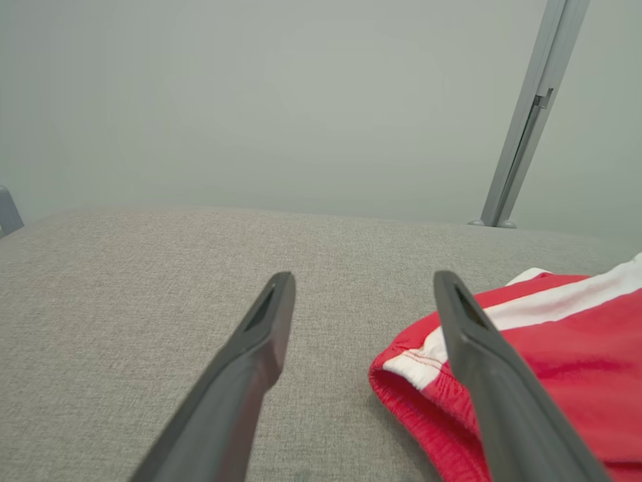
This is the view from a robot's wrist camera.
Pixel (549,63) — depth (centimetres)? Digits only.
55.7
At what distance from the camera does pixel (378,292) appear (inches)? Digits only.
10.9
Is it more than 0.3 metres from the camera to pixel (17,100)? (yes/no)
yes
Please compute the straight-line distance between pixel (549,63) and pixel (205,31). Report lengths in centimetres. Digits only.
57.0
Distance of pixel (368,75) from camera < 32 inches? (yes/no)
yes
